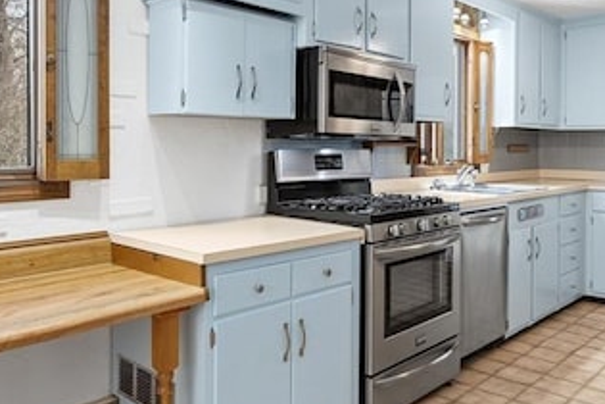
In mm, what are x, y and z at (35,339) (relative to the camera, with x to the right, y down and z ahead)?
(-714, 363, 1645)

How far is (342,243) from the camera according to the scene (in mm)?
2535

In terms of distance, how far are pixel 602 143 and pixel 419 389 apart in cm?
346

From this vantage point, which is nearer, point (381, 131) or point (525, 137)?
point (381, 131)

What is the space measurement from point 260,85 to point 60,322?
1.37 metres

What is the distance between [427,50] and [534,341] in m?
2.04

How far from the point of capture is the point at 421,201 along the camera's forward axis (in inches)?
126

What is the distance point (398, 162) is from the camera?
3988 millimetres

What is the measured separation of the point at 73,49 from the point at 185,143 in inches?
24.9

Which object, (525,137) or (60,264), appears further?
(525,137)

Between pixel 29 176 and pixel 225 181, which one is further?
pixel 225 181

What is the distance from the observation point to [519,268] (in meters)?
3.93

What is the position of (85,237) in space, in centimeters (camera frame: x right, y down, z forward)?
(-87, 14, 243)

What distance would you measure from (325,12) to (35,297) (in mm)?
1834

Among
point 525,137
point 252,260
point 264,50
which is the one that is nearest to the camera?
point 252,260

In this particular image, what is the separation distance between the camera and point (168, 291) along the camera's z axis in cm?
203

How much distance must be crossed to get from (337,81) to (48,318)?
1.73 m

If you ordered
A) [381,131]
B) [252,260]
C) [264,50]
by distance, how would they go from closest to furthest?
[252,260] → [264,50] → [381,131]

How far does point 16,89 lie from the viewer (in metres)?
2.36

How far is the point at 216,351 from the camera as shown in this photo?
2087mm

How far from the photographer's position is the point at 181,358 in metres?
2.19

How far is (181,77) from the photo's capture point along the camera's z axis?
7.95 ft

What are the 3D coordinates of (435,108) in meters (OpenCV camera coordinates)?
(0.85, -0.60, 3.75)
